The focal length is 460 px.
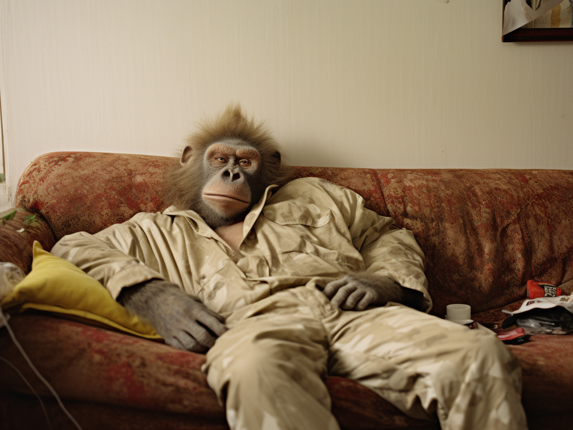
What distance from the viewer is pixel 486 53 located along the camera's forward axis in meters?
2.12

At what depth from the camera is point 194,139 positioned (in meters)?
1.85

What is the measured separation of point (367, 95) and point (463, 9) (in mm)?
603

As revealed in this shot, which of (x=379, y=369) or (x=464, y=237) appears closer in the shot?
(x=379, y=369)

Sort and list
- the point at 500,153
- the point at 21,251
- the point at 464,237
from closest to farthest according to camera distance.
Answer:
the point at 21,251, the point at 464,237, the point at 500,153

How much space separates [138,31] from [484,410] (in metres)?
1.98

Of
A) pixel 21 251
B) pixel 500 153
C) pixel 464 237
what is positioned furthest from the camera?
pixel 500 153

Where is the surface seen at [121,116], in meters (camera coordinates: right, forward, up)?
(-0.74, 2.10, 0.44)

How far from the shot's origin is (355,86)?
2110mm

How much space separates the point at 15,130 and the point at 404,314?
6.08 ft

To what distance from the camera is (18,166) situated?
2112 mm

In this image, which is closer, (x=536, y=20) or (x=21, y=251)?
(x=21, y=251)

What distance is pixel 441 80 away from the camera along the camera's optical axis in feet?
6.96

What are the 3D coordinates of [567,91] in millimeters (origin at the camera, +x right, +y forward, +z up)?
(1373, 2141, 604)

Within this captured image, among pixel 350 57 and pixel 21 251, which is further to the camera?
pixel 350 57

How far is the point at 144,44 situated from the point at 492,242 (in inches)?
67.9

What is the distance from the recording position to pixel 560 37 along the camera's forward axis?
6.83 ft

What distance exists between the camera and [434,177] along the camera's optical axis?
1.93 metres

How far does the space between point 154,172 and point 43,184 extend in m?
0.39

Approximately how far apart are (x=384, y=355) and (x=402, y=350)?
50mm

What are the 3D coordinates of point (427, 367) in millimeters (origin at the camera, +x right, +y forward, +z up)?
(326, 1034, -351)

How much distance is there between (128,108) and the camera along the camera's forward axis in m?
2.10

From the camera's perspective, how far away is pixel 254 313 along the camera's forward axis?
4.26ft
